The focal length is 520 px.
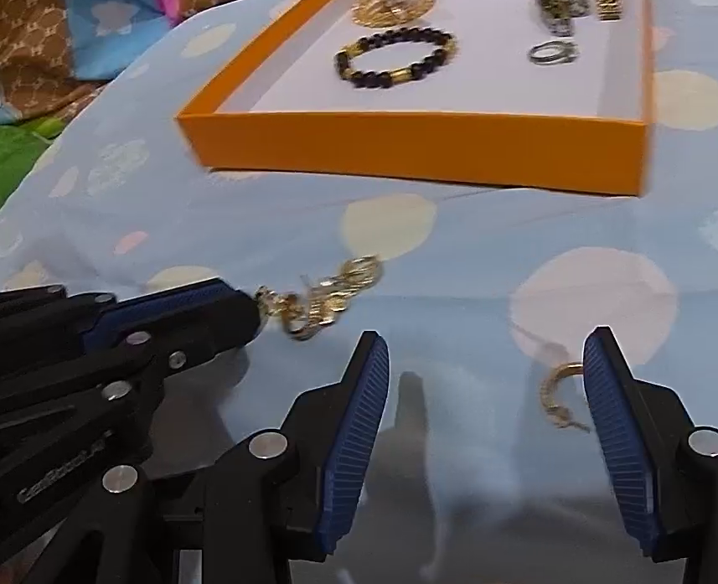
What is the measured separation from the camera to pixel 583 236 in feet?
0.52

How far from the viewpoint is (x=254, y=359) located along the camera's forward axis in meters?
0.18

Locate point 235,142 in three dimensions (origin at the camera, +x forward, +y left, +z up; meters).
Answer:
(0.227, 0.058, 0.065)

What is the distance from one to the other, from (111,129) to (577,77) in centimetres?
32.5

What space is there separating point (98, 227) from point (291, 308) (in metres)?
0.16

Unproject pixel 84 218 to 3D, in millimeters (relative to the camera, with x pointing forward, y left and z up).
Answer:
(284, 170, 37)

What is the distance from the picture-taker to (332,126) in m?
0.19

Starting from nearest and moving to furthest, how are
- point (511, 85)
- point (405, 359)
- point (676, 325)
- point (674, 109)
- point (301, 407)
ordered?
point (301, 407) < point (676, 325) < point (405, 359) < point (674, 109) < point (511, 85)

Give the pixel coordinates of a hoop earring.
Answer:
(561, 396)

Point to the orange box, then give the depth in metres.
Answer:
(416,145), 0.184 metres

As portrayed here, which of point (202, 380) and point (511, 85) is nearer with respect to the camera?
point (202, 380)

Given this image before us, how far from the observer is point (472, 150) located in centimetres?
17.4

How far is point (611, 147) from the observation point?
0.15 m

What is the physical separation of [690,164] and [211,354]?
17.9 centimetres

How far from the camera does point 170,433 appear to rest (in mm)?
171

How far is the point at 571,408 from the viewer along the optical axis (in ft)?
0.42

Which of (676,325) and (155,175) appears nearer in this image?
(676,325)

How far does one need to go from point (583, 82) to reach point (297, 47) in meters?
0.18

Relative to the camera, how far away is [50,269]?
0.27 meters
